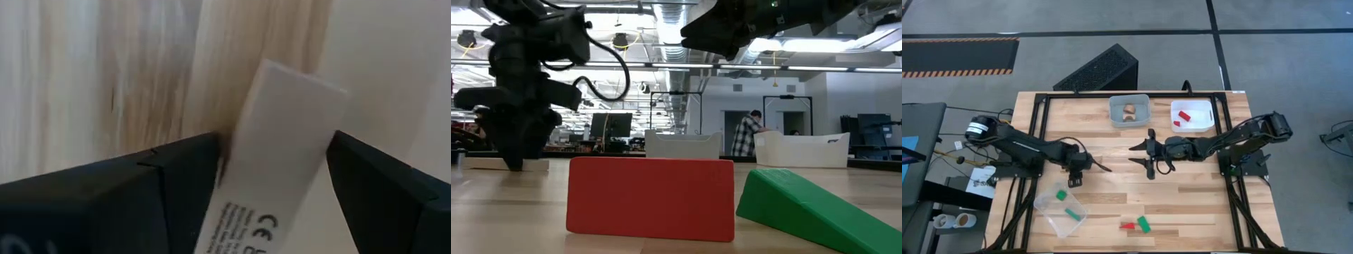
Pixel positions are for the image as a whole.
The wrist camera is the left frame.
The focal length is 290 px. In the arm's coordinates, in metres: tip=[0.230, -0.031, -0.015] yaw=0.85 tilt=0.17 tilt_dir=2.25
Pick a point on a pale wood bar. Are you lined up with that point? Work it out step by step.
Pale wood bar: pixel (279, 153)
Spot straight below the gripper: (268, 145)
Error right in the picture ≈ 0.002 m
Error up in the picture ≈ 0.003 m
Picture right, in the arm's axes = (cos(yaw), sin(yaw)) = (cos(0.85), sin(0.85)) = (0.660, 0.751)
Picture up, in the arm's axes = (-sin(yaw), cos(yaw)) = (-0.751, 0.660)
Move = error right · picture right + error up · picture up = 0.002 · (0.660, 0.751) + 0.003 · (-0.751, 0.660) = (-0.001, 0.003) m
Goal = tip + move = (0.230, -0.031) + (-0.001, 0.003) = (0.229, -0.028) m
Length of the move = √((-0.001)² + 0.003²) = 0.003 m
Lined up (within 0.02 m)? 0.003 < 0.02, so yes
